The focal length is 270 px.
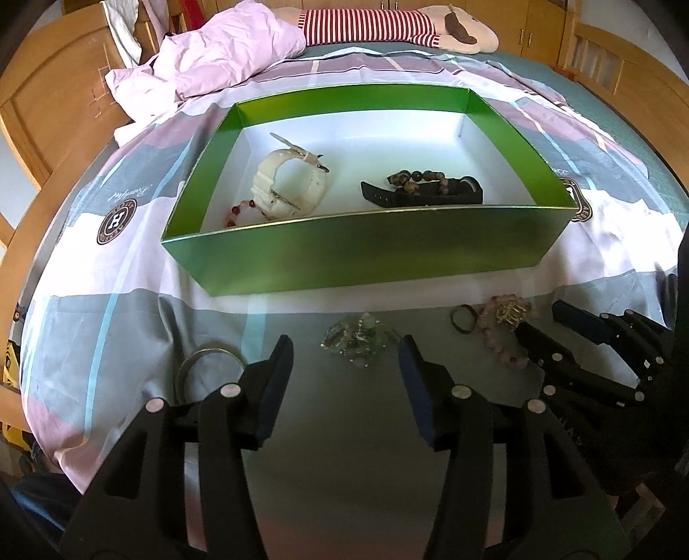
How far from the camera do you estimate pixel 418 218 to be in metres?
0.131

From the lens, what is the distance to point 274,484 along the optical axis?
11.9 cm

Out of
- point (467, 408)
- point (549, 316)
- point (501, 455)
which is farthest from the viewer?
point (549, 316)

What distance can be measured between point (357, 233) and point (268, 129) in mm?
218

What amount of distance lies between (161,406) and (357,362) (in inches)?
4.74

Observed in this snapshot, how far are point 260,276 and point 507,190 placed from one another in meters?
0.234

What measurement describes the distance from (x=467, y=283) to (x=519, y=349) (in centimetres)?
6.5

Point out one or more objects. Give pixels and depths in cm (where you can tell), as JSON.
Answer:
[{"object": "plush toy", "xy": [456, 30]}, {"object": "brown bead bracelet", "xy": [413, 178]}, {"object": "white watch", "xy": [288, 185], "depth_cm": 25.2}, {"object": "crumpled pink quilt", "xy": [215, 56]}, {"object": "greenish crystal bracelet", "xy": [357, 340]}, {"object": "silver bangle", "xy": [206, 359]}]

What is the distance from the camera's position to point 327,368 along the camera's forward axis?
16.0 cm

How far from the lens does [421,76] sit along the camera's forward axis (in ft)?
1.429

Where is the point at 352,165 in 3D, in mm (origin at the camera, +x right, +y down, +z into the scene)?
(7, -113, 261)

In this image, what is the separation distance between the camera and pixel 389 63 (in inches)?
19.61

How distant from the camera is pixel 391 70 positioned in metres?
0.463

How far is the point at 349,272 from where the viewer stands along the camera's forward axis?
0.173m

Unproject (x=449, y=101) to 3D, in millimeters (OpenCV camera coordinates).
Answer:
(123, -202, 246)

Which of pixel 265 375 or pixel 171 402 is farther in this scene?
pixel 171 402

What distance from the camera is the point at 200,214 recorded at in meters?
0.178

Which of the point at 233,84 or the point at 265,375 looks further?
the point at 233,84
